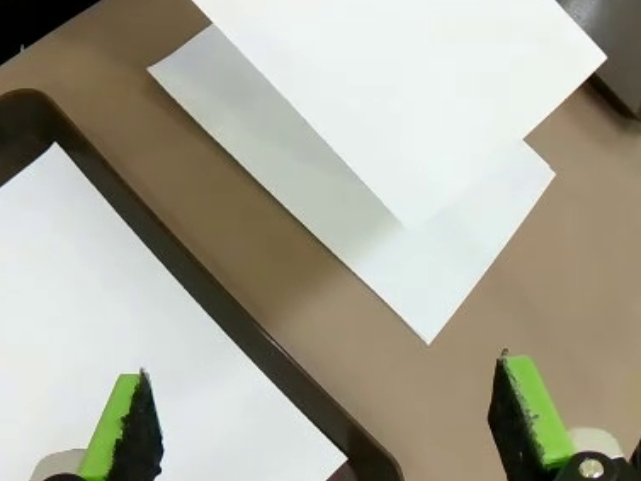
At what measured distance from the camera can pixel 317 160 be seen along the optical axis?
47.0cm

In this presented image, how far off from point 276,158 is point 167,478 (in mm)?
243

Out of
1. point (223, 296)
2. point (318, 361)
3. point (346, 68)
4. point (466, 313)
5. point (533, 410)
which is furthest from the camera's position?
point (466, 313)

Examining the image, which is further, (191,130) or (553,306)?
(553,306)

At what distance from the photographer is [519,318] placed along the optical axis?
1.581ft

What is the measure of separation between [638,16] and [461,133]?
0.51 m

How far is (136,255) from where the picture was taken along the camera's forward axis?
40.2 centimetres

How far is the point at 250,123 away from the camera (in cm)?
46.2

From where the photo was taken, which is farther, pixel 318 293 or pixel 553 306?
pixel 553 306

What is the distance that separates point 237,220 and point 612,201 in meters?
0.36

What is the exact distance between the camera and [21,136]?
15.76 inches

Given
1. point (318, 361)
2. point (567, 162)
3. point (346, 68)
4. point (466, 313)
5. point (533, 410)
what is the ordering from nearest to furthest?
1. point (533, 410)
2. point (346, 68)
3. point (318, 361)
4. point (466, 313)
5. point (567, 162)

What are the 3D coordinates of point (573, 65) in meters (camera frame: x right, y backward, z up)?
(0.157, -0.346, 0.105)

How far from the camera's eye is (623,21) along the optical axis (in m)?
0.64

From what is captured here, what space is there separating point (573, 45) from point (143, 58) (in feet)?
1.04

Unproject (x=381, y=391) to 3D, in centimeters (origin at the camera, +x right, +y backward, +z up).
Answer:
(4.4, -43.0, -10.8)

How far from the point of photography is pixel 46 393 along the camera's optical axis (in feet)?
1.17

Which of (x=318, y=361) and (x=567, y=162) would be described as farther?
(x=567, y=162)

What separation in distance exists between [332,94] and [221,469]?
9.63 inches

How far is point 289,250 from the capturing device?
44.1cm

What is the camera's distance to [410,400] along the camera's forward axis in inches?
17.12

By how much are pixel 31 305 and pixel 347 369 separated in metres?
0.22

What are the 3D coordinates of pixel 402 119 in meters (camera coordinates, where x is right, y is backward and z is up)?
(0.043, -0.319, 0.063)
